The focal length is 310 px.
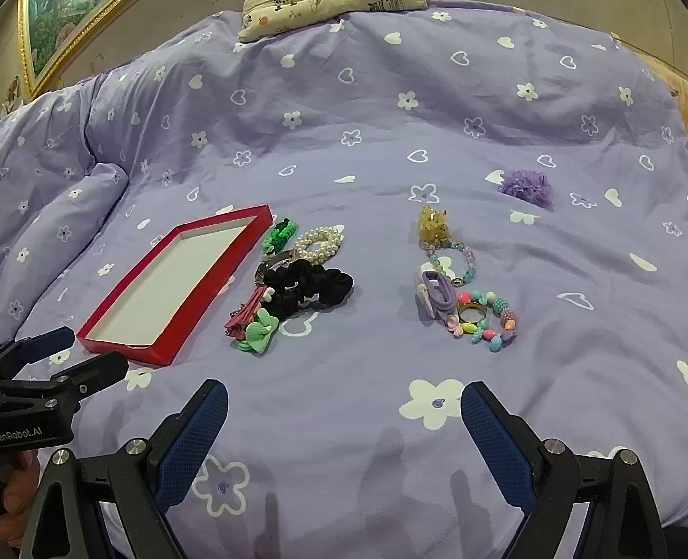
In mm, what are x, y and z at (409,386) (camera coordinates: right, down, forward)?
(42, 68, 184)

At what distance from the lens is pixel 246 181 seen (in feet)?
1.920

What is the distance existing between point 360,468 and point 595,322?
0.202m

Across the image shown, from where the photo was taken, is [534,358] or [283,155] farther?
[283,155]

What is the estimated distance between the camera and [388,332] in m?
0.233

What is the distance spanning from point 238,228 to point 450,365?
0.401 meters

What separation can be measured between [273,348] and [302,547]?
156 millimetres

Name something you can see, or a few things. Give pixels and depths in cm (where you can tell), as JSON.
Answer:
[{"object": "lilac bow clip", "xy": [434, 289], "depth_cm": 24.6}, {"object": "purple ruffled flower", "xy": [526, 186], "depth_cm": 34.0}, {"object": "yellow charm", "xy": [430, 225], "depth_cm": 31.4}, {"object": "pastel bead strand", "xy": [461, 262]}, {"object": "colourful bead bracelet", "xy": [487, 321]}]

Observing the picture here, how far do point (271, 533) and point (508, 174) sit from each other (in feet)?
1.547

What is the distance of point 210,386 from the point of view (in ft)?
0.320

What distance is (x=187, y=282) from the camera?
1.243 feet

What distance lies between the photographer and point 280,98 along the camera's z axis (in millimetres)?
581

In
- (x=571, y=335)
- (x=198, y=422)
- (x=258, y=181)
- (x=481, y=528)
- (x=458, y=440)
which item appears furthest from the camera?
(x=258, y=181)

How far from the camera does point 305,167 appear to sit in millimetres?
551

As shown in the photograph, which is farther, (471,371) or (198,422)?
(471,371)

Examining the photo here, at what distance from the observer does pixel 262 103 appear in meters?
0.582

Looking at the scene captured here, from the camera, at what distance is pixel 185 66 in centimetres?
54.3

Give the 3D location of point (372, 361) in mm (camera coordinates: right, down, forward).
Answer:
(20, 58, 210)
